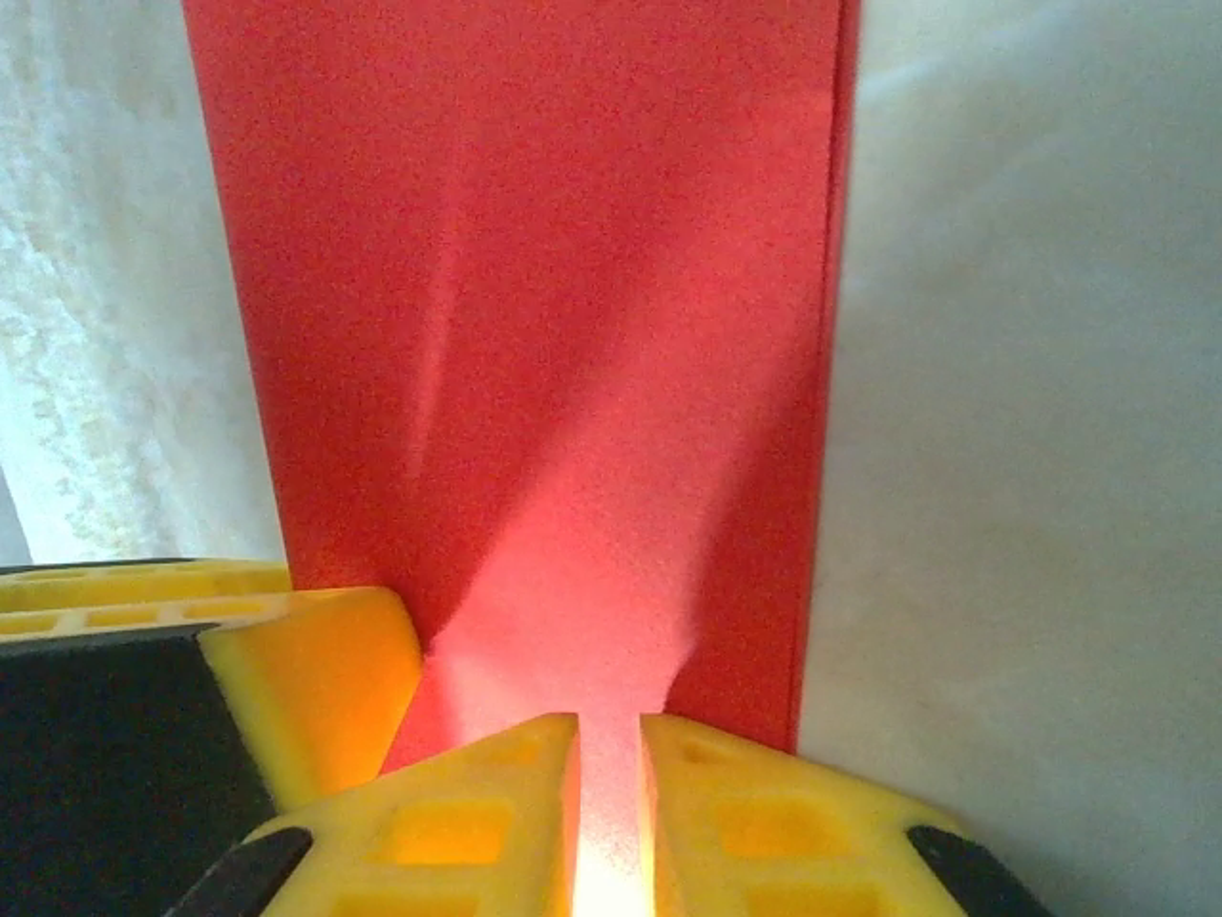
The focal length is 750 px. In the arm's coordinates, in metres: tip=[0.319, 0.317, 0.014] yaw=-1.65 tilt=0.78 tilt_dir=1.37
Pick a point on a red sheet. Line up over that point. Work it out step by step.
Red sheet: at (537, 230)
Spot straight below the gripper: (635, 737)
Error right in the picture: about -0.014 m
Error up in the picture: about 0.061 m
Picture right, in the arm's axes = (cos(yaw), sin(yaw)) = (cos(-1.65), sin(-1.65)) = (-0.079, -0.997)
Picture up, in the arm's axes = (-sin(yaw), cos(yaw)) = (0.997, -0.079)
Move = error right * picture right + error up * picture up = -0.014 * (-0.079, -0.997) + 0.061 * (0.997, -0.079) = (0.062, 0.009) m
Target = tip + move = (0.319, 0.317) + (0.062, 0.009) = (0.381, 0.326) m
Length of the move = sqrt(0.062^2 + 0.009^2) = 0.063 m
Already lined up (within 0.02 m)? 0.063 >= 0.02, so no
